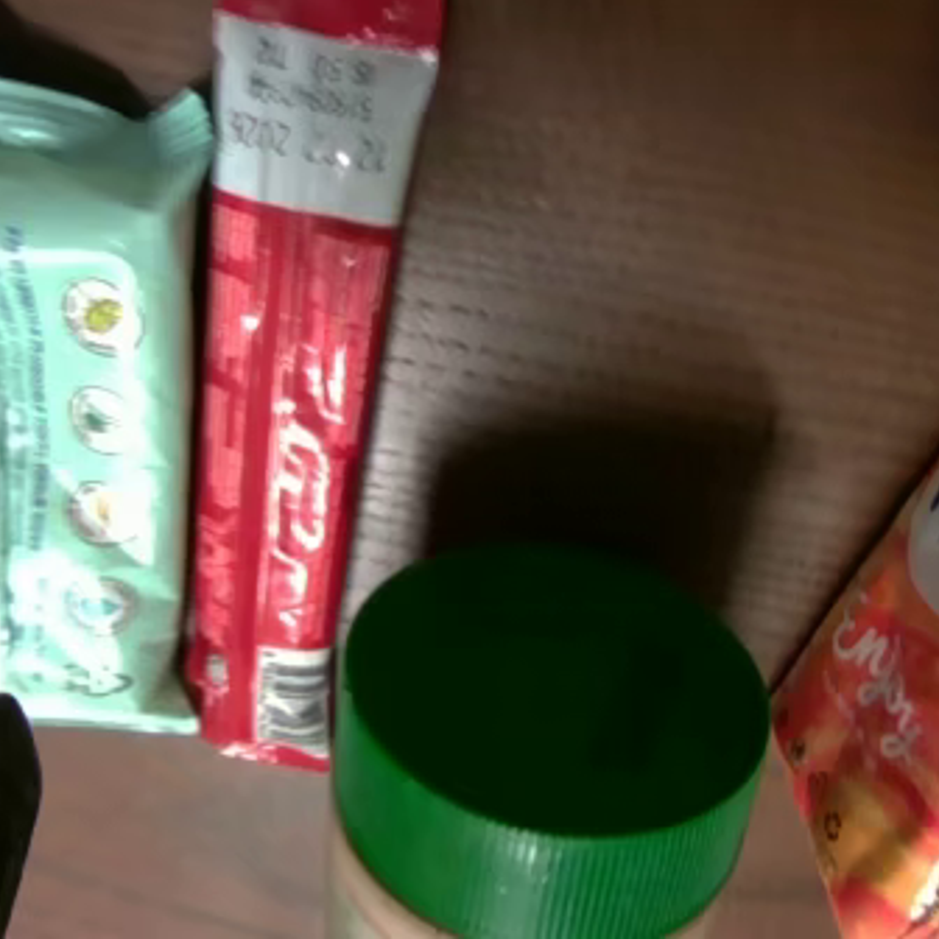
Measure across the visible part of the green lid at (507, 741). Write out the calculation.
Physical span ≈ 6.1 cm
Edges: (336, 741), (764, 741)
Apparent span = 764 - 336 = 428 px
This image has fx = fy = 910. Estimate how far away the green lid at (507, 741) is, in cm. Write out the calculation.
Depth = focal length × physical span / apparent span = 910 × 6.1 / 428 = 13.0 cm
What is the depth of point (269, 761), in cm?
19.3
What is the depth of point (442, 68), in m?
0.136
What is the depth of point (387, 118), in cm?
13.0
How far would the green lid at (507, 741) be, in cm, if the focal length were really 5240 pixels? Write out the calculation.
Depth = focal length × physical span / apparent span = 5240 × 6.1 / 428 = 74.7 cm
